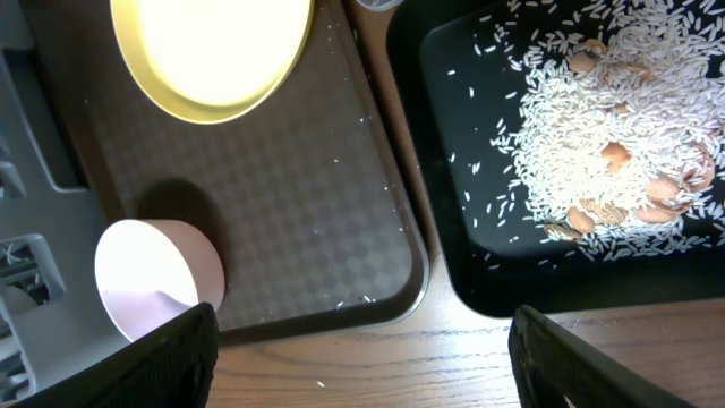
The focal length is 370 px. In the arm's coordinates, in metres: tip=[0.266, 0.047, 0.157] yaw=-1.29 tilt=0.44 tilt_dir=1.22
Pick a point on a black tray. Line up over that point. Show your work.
Black tray: pixel (436, 28)
Going straight down, the gripper lands at: (444, 222)
Error right in the image ≈ -0.012 m
Error up in the image ≈ 0.118 m
Image right, in the arm's axes = (cos(yaw), sin(yaw)) = (cos(-1.29), sin(-1.29)) = (0.277, -0.961)
Image up, in the arm's axes = (-sin(yaw), cos(yaw)) = (0.961, 0.277)
Move = error right × image right + error up × image up = -0.012 × (0.277, -0.961) + 0.118 × (0.961, 0.277) = (0.110, 0.044) m
Goal = tip + move = (0.266, 0.047) + (0.110, 0.044) = (0.376, 0.091) m
Length of the move = √(0.110² + 0.044²) = 0.118 m
Lined up to begin with (within 0.02 m)? 0.118 ≥ 0.02, so no
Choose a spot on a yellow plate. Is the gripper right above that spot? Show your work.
Yellow plate: pixel (212, 50)
Going straight down, the gripper lands at: (444, 222)
Error right in the image ≈ -0.188 m
Error up in the image ≈ 0.120 m
Image right, in the arm's axes = (cos(yaw), sin(yaw)) = (cos(-1.29), sin(-1.29)) = (0.277, -0.961)
Image up, in the arm's axes = (-sin(yaw), cos(yaw)) = (0.961, 0.277)
Move = error right × image right + error up × image up = -0.188 × (0.277, -0.961) + 0.120 × (0.961, 0.277) = (0.063, 0.214) m
Goal = tip + move = (0.266, 0.047) + (0.063, 0.214) = (0.329, 0.261) m
Length of the move = √(0.063² + 0.214²) = 0.223 m
Lined up (within 0.02 m)? 0.223 ≥ 0.02, so no
